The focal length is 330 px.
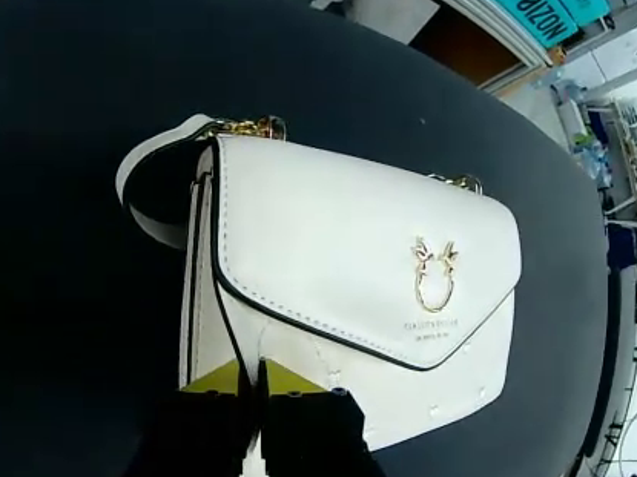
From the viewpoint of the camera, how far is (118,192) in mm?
140

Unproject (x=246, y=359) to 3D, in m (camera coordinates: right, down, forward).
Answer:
(-0.023, 0.041, 0.103)

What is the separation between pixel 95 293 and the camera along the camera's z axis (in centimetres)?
13.1

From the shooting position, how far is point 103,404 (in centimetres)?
12.3

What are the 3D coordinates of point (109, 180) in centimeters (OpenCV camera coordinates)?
(-10.7, -3.2, 14.2)

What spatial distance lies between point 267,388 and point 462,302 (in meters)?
0.104

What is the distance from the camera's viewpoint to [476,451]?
25.3 centimetres

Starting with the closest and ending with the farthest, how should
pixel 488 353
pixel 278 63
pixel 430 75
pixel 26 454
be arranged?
pixel 26 454 < pixel 488 353 < pixel 278 63 < pixel 430 75

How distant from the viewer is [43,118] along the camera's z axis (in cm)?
12.6

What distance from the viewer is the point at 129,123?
0.151 m

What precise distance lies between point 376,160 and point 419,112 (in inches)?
3.23

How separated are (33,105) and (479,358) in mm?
308

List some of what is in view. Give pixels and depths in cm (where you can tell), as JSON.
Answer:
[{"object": "small gold-coloured emblem", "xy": [433, 275], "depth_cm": 13.9}, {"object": "short gold-coloured chain", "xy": [246, 126]}]

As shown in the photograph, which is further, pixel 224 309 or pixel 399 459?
pixel 399 459

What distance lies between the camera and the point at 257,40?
0.653 ft

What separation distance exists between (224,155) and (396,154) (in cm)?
16.6

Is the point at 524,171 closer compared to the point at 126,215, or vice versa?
the point at 126,215

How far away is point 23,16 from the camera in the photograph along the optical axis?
117mm
